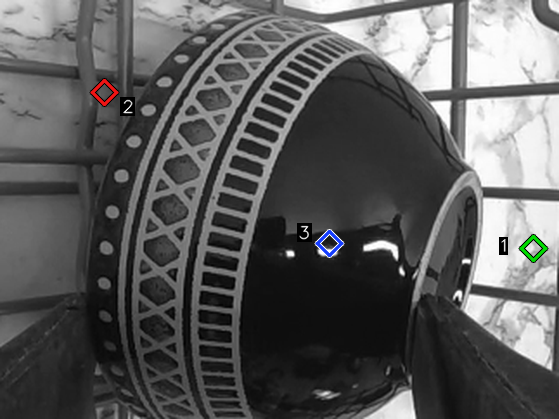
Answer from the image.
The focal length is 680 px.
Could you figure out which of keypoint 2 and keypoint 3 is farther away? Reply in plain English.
Keypoint 2 is further away.
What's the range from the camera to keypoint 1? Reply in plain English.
Approximately 0.393 metres.
